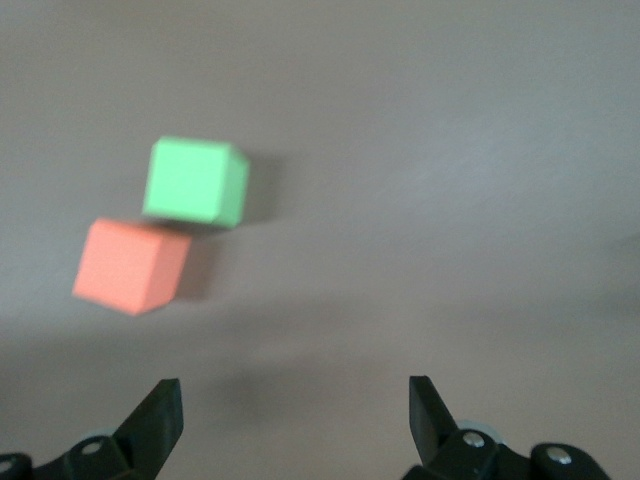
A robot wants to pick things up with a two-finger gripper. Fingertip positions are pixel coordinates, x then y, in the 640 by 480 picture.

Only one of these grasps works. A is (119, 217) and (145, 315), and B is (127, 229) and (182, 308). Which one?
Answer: A

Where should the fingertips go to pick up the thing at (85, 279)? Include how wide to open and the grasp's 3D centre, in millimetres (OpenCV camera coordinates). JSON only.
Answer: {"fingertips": [[121, 310], [153, 216]], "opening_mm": 88, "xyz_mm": [-162, 20, 339]}

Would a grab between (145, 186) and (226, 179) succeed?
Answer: No

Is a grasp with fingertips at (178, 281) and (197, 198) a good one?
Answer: No

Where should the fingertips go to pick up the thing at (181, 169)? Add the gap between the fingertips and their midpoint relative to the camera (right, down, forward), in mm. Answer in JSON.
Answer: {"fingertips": [[198, 234], [199, 133]], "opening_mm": 88, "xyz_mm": [-107, -50, 336]}

